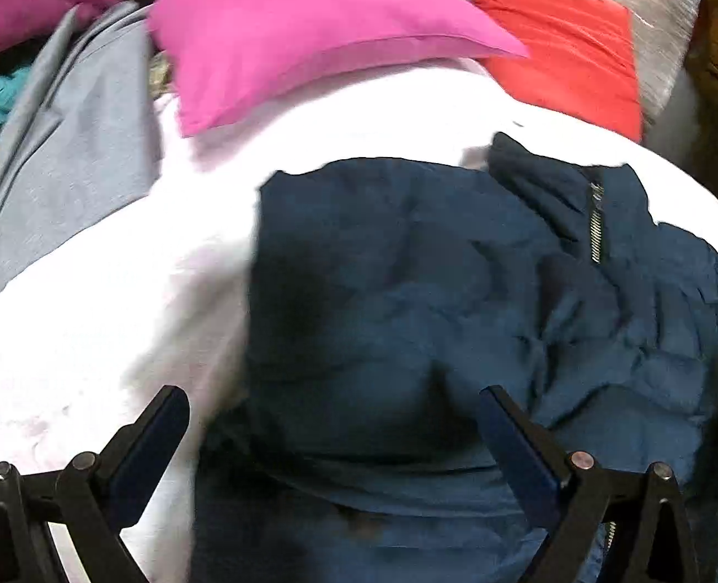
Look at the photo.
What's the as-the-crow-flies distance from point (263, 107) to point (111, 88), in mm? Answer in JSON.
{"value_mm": 194}
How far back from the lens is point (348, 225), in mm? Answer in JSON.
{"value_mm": 186}
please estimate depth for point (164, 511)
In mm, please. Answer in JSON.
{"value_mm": 127}
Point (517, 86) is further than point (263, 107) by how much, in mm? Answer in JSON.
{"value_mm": 135}
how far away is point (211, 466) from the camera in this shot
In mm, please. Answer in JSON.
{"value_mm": 137}
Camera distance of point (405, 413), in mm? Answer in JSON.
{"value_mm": 130}
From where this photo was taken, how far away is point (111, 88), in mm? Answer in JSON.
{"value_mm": 260}
